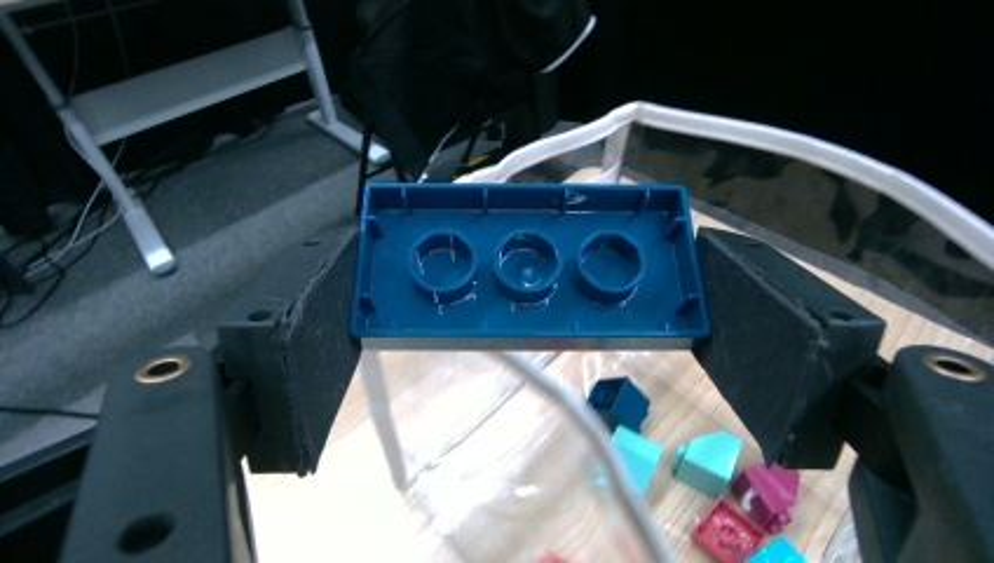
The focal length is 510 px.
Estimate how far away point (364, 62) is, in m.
0.951
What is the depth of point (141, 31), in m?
1.593
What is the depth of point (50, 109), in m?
1.561
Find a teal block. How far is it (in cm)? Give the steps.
Pixel: (706, 458)
Edge pixels: (694, 485), (720, 432)
Apparent span = √((720 - 694)² + (485 - 432)²) = 59 px
Physical span ≈ 3.8 cm
Depth = focal length × physical span / apparent span = 510 × 3.8 / 59 = 32.8 cm
